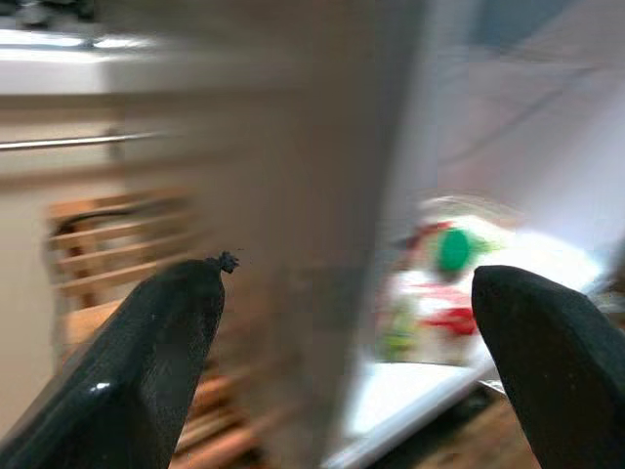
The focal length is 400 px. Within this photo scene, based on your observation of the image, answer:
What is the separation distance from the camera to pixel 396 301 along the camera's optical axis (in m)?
0.244

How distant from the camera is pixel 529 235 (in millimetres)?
411

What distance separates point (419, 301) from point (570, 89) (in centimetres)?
28.2

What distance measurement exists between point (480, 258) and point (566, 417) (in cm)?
18.0

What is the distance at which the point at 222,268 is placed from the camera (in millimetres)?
143

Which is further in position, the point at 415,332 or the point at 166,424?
the point at 415,332

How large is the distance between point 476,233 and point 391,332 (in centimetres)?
8.1

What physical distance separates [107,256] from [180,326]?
375mm

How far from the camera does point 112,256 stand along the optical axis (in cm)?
39.7

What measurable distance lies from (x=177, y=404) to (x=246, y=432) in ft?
0.657

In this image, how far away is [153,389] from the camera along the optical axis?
62 mm

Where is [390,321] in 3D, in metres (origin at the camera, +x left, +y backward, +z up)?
(-0.047, -0.248, -0.055)

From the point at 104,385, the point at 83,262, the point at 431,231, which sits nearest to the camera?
the point at 104,385

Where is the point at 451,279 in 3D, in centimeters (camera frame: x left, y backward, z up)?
(-8.2, -23.7, -2.7)

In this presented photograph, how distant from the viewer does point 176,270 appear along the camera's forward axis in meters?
0.084

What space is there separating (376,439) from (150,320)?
0.672 ft

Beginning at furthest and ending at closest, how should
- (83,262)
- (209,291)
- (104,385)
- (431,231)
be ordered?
(83,262), (431,231), (209,291), (104,385)

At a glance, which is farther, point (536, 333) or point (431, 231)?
point (431, 231)

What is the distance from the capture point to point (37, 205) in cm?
45.9

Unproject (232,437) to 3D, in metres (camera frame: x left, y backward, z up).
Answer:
(0.052, -0.245, -0.126)

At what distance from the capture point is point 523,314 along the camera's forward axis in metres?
0.078

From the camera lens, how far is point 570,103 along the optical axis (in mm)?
373

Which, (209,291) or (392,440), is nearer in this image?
(209,291)
